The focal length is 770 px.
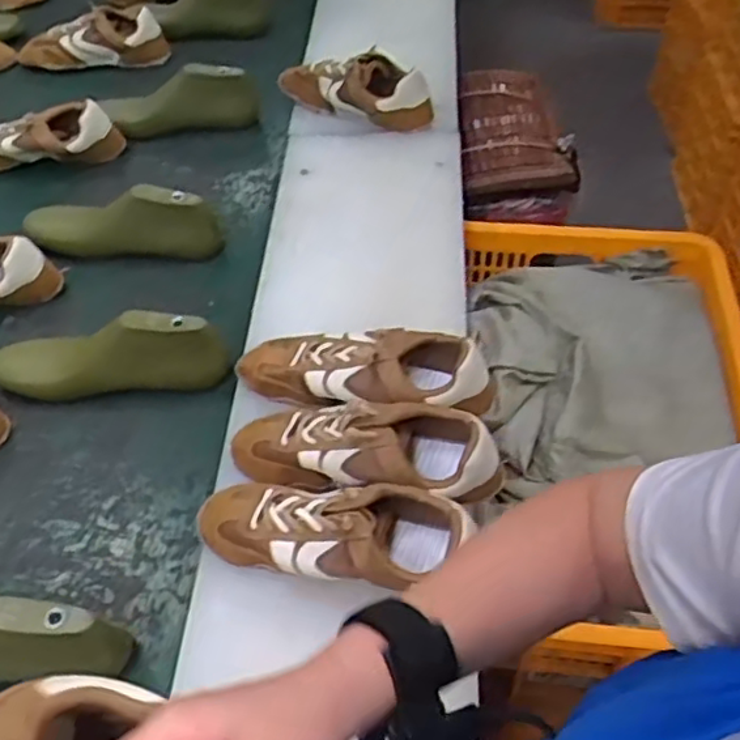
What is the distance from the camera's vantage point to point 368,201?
1085 mm

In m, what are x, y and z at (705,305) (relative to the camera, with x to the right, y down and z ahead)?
(0.470, -0.091, 1.086)

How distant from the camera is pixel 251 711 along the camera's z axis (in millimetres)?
308

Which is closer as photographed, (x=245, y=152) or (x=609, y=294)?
(x=609, y=294)

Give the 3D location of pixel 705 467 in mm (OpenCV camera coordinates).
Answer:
(159, 46, 367)

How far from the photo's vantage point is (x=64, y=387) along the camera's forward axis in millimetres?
854

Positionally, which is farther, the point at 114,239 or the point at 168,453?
the point at 114,239

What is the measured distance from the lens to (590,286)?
3.513 ft

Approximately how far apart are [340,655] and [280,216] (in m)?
0.787

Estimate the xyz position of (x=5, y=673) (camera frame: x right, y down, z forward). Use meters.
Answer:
(-0.308, 0.257, 0.654)

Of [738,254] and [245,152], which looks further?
[738,254]

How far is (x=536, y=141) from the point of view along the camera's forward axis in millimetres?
1381

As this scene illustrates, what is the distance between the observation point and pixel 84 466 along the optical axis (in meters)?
0.819

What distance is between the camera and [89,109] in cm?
112.4

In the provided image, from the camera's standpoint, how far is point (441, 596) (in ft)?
1.268

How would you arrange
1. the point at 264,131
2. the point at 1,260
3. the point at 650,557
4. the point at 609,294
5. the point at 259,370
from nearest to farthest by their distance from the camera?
the point at 650,557
the point at 259,370
the point at 1,260
the point at 609,294
the point at 264,131

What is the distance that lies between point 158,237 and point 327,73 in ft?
1.258

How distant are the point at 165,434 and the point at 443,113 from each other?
648 mm

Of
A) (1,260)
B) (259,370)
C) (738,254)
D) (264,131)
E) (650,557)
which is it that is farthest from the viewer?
(738,254)

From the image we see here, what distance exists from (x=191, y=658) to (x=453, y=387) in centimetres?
32.4

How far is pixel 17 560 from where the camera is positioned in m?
0.759

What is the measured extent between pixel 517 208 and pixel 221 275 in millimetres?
587

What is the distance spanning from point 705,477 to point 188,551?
522mm
